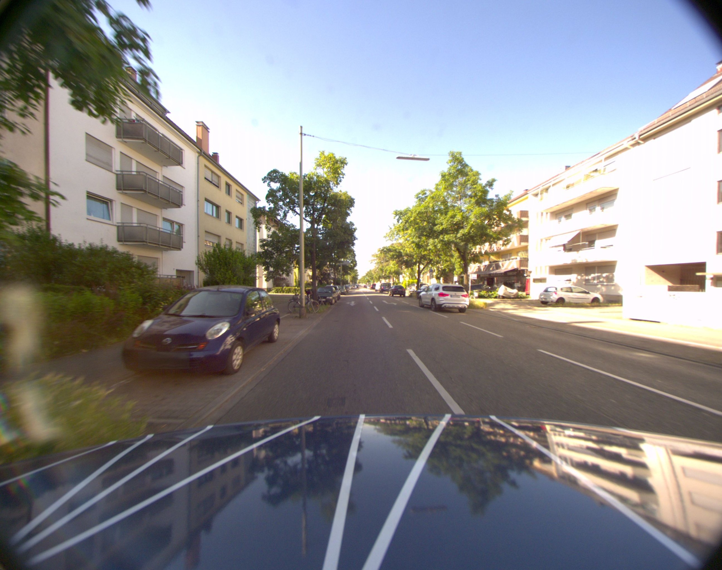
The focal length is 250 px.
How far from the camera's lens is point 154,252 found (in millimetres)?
16003

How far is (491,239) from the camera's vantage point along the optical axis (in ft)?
54.6

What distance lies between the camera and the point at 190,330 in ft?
14.1

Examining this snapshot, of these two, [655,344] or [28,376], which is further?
[655,344]

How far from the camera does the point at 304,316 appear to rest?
11.9 m

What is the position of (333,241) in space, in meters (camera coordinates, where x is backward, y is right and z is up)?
(-17.31, -1.99, 3.18)

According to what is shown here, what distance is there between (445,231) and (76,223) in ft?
68.4

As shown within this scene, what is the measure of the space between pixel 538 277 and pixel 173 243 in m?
33.1

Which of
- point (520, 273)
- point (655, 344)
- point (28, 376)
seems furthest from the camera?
point (520, 273)

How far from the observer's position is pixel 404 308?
1745 centimetres

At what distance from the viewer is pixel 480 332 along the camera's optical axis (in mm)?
9199

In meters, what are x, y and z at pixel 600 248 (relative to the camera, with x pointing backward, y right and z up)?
(-20.43, 19.20, 3.16)

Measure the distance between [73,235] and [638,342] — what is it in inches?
876

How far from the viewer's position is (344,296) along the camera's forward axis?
3449cm

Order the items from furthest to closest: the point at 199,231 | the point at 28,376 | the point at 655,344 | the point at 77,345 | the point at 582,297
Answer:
the point at 199,231 → the point at 582,297 → the point at 655,344 → the point at 77,345 → the point at 28,376

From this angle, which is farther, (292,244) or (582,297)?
(582,297)

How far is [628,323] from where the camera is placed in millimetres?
11550

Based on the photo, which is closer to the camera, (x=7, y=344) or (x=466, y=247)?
(x=7, y=344)

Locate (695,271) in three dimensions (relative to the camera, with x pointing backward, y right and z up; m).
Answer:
(-16.64, 21.84, 1.08)

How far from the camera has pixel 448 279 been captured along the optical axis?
53041 mm

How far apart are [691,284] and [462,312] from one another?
57.0 feet

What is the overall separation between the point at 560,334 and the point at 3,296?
1818cm

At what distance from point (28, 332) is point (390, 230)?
30262 millimetres
